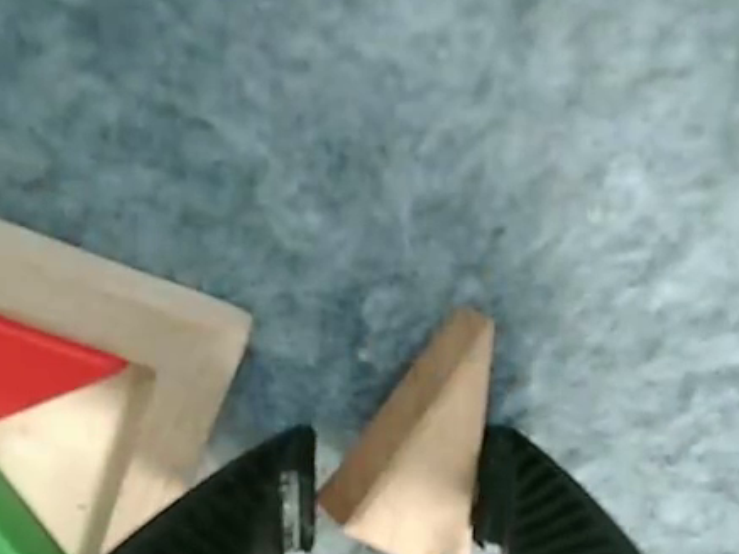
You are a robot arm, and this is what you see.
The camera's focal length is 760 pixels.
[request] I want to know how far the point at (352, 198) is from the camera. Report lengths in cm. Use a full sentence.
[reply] The depth of the point at (352, 198) is 10.2 centimeters.
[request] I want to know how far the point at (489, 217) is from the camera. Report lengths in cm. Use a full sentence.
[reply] The depth of the point at (489, 217) is 10.3 centimeters.
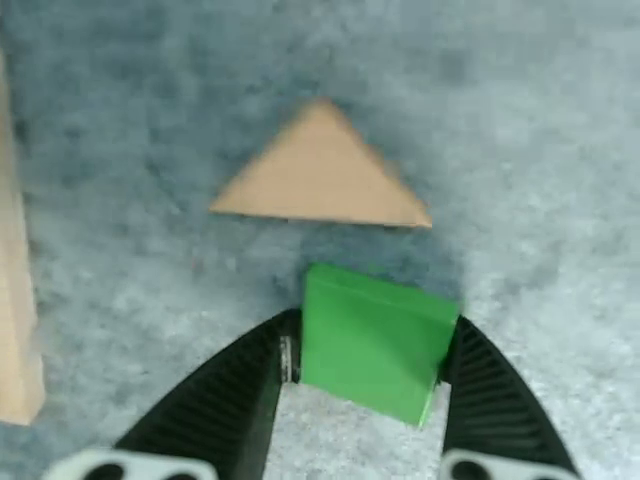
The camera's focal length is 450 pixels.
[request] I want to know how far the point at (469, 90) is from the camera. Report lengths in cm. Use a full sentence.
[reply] The depth of the point at (469, 90) is 8.9 centimeters.
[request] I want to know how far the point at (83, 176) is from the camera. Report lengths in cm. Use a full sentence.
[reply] The depth of the point at (83, 176) is 10.3 centimeters.
